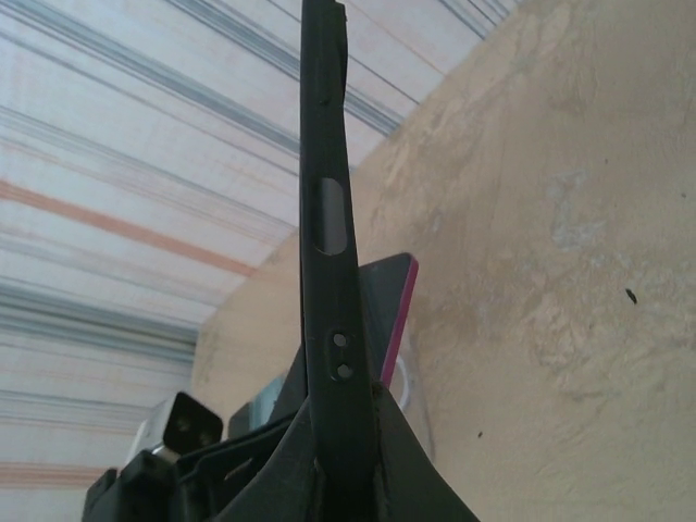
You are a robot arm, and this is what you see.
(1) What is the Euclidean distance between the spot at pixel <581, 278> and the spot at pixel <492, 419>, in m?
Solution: 0.103 meters
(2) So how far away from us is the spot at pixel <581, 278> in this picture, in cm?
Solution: 25.0 centimeters
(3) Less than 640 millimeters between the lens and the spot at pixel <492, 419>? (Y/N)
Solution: Y
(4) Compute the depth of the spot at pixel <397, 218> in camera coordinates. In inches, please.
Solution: 16.5 inches
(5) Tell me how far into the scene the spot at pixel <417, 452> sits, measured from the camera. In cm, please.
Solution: 6.9 centimeters
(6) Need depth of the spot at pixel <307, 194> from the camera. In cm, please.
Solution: 9.1 centimeters
